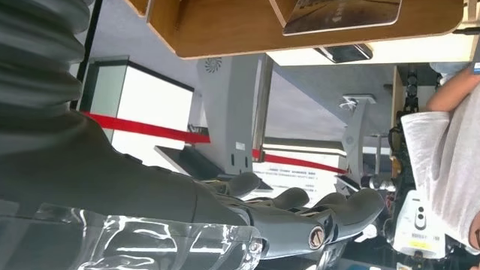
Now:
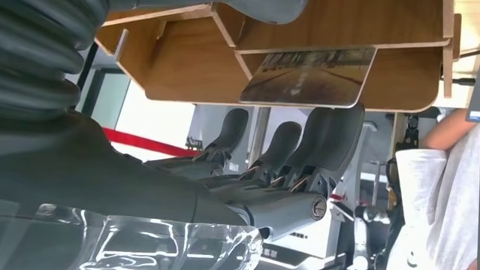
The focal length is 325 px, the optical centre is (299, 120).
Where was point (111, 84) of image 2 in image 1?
[107, 76]
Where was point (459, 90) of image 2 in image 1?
[465, 40]
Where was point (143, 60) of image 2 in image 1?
[171, 21]
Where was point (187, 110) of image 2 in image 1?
[185, 96]
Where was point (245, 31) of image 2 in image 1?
out of view
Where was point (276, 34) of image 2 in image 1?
out of view
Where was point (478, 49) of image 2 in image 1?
out of view
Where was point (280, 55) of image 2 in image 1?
out of view
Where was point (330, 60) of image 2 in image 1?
out of view
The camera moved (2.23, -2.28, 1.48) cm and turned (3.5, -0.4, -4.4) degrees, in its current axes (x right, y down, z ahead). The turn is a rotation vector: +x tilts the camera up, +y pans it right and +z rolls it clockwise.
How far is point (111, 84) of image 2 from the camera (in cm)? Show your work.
Match in image 1: (107, 76)
Lens distortion: small
With the camera's turn undone = (107, 76) rotated by (-3.5, 0.4, 4.4) degrees = (115, 82)
Shift in x = 115 − 111 = 4 px, too small to triangulate
Depth ≈ 326.4 cm
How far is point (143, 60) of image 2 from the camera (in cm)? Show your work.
Match in image 1: (171, 21)
Lens distortion: small
With the camera's turn undone = (171, 21) rotated by (-3.5, 0.4, 4.4) degrees = (183, 33)
Shift in x = 183 − 143 = 40 px
Pixels from centre = 183 − 299 = -116 px
Depth = (focal length × move right − pixels from centre × move ahead) / shift = (325 × 2.23 − (-116) × 1.48) / 40 = (724.75 − (-171.68)) / 40 = 896.43 / 40 = 22.4 cm
